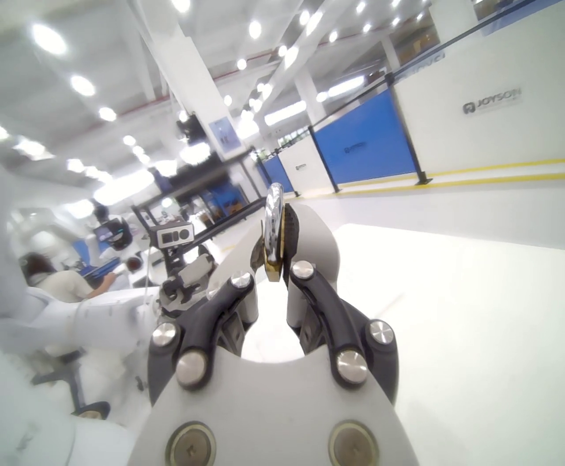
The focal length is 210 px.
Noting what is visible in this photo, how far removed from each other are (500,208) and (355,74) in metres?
7.080

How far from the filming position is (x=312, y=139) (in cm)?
311.5

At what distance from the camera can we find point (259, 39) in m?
5.001

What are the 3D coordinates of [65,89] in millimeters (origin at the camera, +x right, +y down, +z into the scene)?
(-4260, -2593, 3701)

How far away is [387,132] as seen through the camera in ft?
7.292

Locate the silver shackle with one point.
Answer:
(272,208)

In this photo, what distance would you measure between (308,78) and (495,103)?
6.230 m

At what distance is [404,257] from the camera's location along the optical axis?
0.506 meters

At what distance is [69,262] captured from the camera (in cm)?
388.0

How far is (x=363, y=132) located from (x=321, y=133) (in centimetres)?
65.8

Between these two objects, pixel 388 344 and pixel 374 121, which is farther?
pixel 374 121

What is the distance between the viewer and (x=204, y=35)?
13.842 feet

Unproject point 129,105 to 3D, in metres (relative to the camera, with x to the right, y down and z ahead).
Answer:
(-3.761, -2.877, 4.945)

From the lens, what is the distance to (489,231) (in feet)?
3.992

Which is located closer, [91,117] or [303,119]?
[91,117]

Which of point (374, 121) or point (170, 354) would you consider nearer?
point (170, 354)

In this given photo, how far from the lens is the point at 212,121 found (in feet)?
13.276

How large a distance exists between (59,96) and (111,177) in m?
2.328

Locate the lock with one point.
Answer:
(272, 264)
